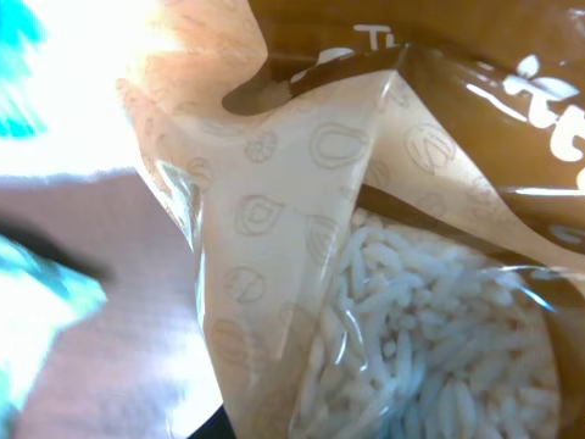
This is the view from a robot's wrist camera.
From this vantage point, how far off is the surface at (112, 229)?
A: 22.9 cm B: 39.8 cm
A
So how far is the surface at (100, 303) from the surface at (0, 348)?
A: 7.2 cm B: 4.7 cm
B
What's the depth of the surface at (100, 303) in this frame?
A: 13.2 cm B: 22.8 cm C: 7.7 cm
B
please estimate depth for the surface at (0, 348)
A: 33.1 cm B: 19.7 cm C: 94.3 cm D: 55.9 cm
B
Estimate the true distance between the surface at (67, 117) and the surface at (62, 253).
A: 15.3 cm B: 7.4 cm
B
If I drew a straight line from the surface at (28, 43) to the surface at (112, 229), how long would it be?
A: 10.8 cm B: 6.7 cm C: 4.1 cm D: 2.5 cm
A
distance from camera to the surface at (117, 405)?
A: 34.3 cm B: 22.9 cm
B
